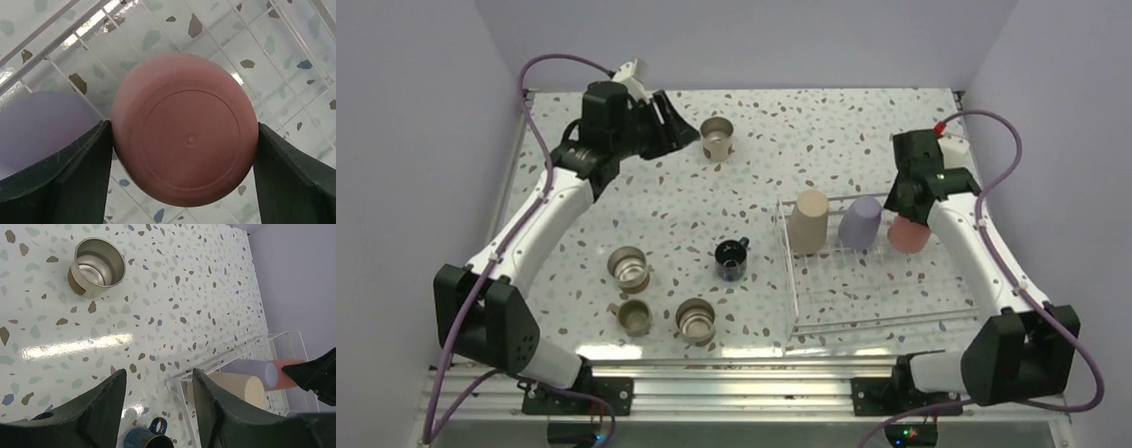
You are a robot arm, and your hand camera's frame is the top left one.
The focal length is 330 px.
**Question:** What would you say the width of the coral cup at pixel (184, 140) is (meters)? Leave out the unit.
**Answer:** 0.056

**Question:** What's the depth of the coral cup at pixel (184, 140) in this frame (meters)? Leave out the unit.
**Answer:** 0.122

